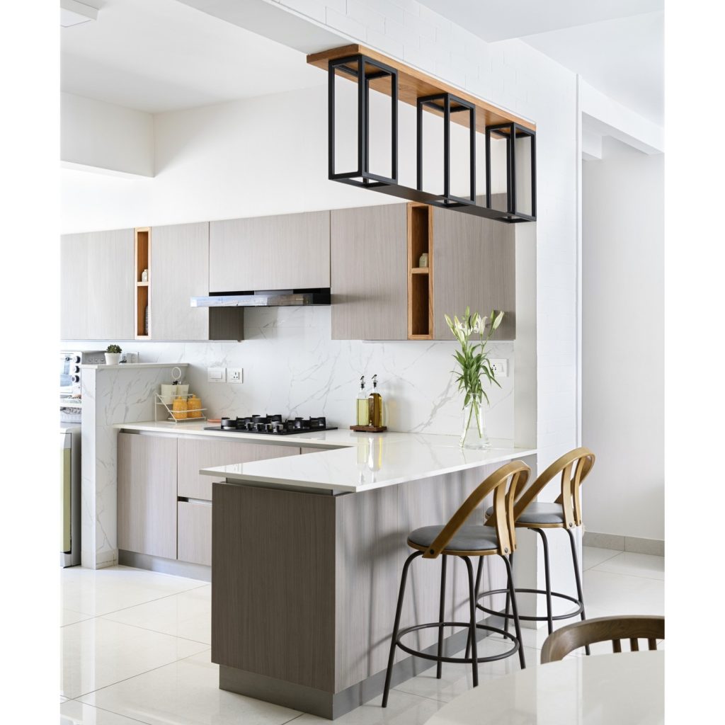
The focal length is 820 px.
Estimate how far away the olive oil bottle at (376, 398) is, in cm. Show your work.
Opposite edges: (374, 375), (377, 428)
Physical size ≈ 31.4 cm
Size in the image = √((377 − 374)² + (428 − 375)²) = 53 px
Depth = focal length × physical size ÷ size in the image = 820 × 31.4 ÷ 53 = 485.8 cm
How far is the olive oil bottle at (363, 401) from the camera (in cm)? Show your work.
Opposite edges: (362, 376), (362, 426)
Physical size ≈ 29.8 cm
Size in the image = 426 − 376 = 50 px
Depth = focal length × physical size ÷ size in the image = 820 × 29.8 ÷ 50 = 488.7 cm
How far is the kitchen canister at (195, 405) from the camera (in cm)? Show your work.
Opposite edges: (193, 394), (194, 418)
Physical size ≈ 16.6 cm
Size in the image = √((194 − 193)² + (418 − 394)²) = 24 px
Depth = focal length × physical size ÷ size in the image = 820 × 16.6 ÷ 24 = 567.2 cm
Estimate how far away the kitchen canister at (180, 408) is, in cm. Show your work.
Opposite edges: (179, 396), (179, 420)
Physical size ≈ 16.2 cm
Size in the image = 420 − 396 = 24 px
Depth = focal length × physical size ÷ size in the image = 820 × 16.2 ÷ 24 = 553.5 cm
